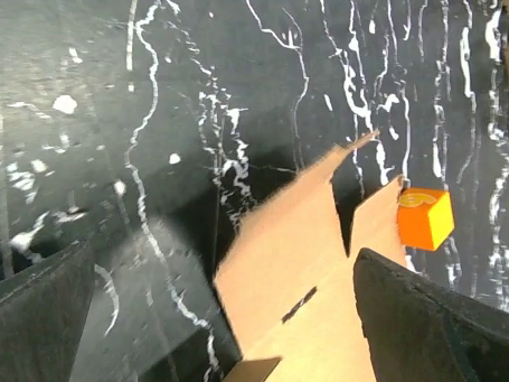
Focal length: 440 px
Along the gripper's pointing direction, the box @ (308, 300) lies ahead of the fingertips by 3.6 centimeters.
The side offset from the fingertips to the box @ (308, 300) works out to 4.7 centimeters right.
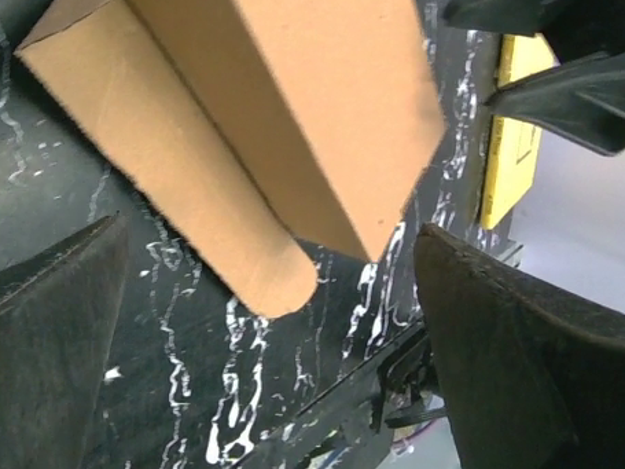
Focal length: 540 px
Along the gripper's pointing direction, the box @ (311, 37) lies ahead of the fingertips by 7.3 centimeters.
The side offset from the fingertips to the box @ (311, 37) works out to 1.4 centimeters right.
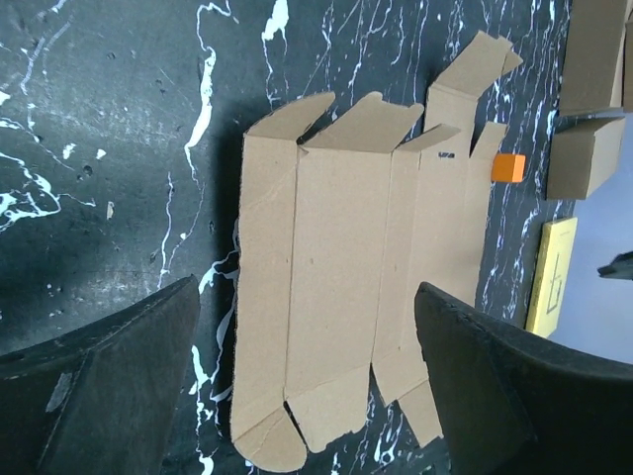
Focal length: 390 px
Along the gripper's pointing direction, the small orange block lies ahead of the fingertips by 23.9 centimeters.
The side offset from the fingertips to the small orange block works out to 21.0 centimeters right.
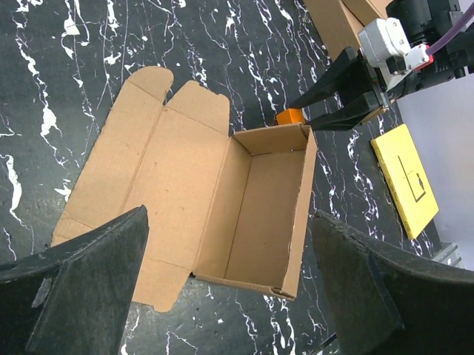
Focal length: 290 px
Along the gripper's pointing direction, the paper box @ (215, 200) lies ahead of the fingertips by 12.5 centimeters.
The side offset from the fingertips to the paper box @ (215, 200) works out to 1.8 centimeters left.
